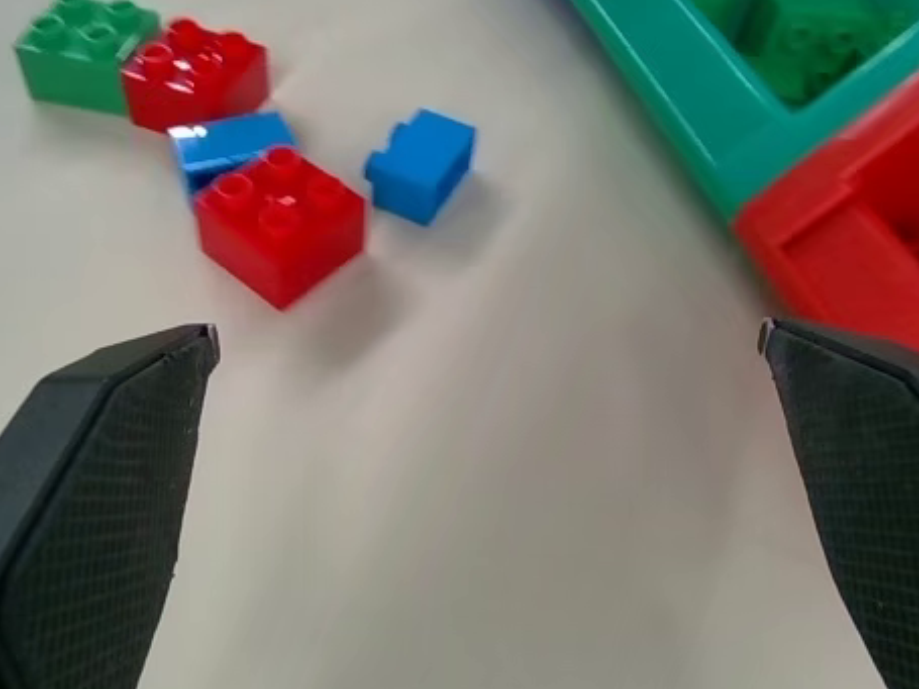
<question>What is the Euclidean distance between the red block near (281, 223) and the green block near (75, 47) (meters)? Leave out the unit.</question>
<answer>0.099</answer>
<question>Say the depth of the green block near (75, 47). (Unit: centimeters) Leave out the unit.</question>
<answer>23.5</answer>
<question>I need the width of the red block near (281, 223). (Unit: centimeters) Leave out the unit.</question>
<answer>3.7</answer>
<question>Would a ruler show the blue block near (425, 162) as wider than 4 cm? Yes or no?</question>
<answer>no</answer>
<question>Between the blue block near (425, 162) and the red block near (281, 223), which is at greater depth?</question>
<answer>blue block</answer>
